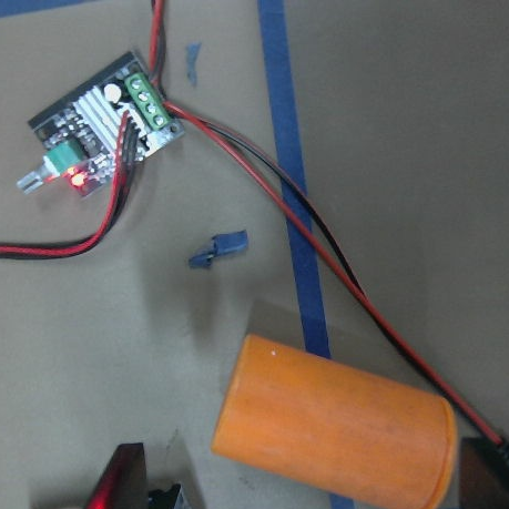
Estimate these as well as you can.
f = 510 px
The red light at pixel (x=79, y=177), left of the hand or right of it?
left

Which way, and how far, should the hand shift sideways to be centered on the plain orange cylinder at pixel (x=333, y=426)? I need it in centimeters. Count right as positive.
1.4

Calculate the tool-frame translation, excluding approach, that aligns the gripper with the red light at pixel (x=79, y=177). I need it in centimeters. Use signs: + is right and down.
[-8.5, -8.8]

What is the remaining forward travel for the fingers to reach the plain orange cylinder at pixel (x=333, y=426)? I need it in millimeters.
19

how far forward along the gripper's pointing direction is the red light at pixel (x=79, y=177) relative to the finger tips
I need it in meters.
0.056

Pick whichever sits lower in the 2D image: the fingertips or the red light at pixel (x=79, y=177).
the fingertips

